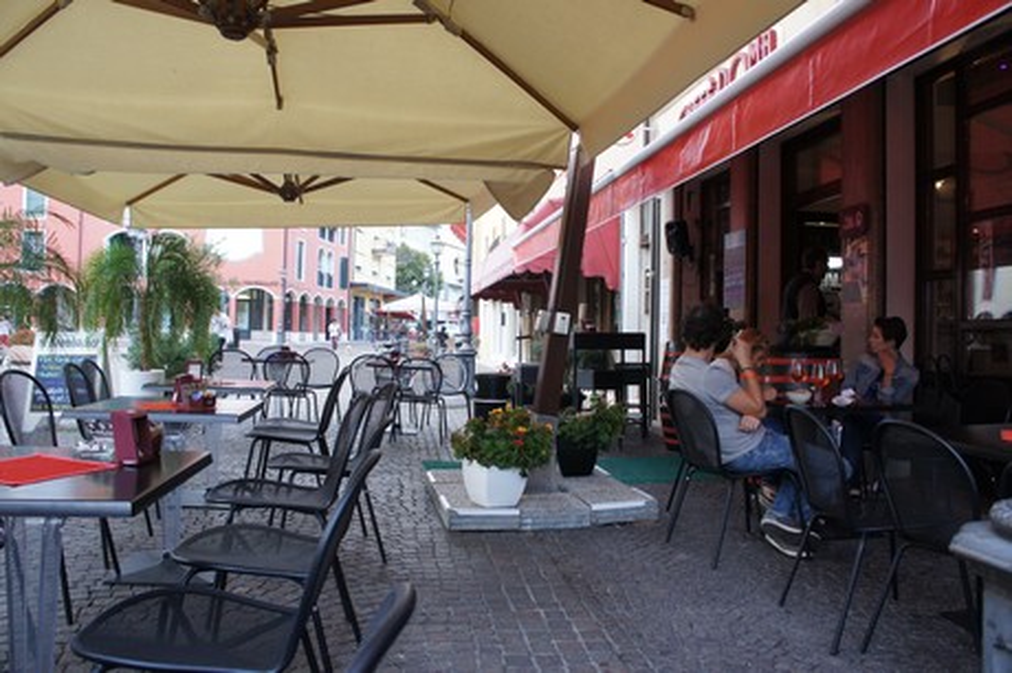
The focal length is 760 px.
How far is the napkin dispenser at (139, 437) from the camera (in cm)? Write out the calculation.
Edges: (135, 411), (135, 465)
Real size ~ 14.8 cm
Size in pixels = 465 - 411 = 54 px
Distance from the camera = focal length * real size / size in pixels = 760 * 14.8 / 54 = 208.3 cm
